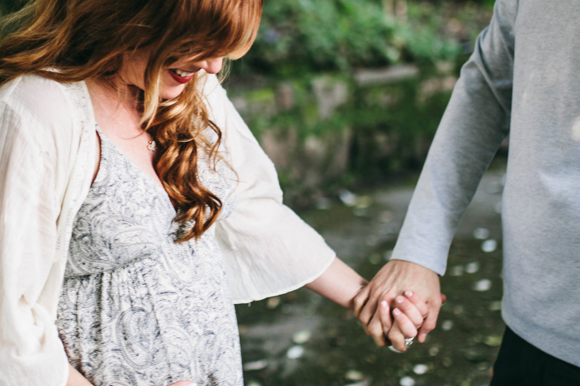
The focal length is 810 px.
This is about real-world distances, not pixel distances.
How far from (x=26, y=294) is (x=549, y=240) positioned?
103 cm

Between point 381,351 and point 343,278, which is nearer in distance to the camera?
point 343,278

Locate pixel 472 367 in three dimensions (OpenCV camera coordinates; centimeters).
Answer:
(83, 80, 389)

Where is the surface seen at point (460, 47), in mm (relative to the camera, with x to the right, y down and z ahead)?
(1730, -1499, 8553)

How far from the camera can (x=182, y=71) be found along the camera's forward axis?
1513mm

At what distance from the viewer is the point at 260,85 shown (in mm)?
6528

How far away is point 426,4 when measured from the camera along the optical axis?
999 cm

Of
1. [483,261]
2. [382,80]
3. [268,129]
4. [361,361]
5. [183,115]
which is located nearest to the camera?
[183,115]

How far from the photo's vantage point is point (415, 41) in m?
8.14

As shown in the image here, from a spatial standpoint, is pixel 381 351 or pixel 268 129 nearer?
pixel 381 351

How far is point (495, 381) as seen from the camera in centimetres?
196

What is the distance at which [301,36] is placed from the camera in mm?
7328

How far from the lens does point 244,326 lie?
14.0 ft

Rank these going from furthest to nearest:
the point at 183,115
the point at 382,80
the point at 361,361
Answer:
the point at 382,80 > the point at 361,361 > the point at 183,115

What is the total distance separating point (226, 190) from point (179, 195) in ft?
0.52

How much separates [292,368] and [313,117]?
10.3 ft

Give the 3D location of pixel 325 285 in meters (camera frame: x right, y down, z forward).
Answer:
(0.08, 0.22, 1.99)

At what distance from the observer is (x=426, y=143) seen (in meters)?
7.70

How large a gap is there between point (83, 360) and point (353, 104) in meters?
5.74

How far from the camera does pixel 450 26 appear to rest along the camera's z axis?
918 cm

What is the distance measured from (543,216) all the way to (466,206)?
36cm

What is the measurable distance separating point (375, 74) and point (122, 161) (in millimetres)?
6067

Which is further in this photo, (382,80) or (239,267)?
(382,80)
